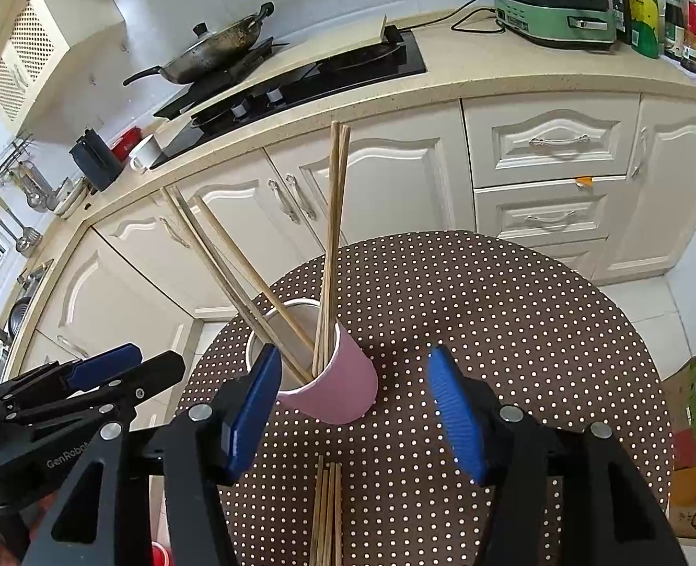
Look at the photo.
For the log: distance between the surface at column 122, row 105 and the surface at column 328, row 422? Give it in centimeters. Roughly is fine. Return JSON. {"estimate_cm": 155}
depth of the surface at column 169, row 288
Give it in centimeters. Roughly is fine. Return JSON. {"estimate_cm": 114}
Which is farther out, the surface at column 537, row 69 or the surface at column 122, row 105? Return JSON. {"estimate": "surface at column 122, row 105"}
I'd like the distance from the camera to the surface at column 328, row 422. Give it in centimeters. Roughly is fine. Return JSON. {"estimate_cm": 29}
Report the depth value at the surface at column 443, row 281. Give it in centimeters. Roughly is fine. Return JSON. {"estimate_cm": 34}
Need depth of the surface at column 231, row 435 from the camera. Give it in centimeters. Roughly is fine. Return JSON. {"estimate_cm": 7}
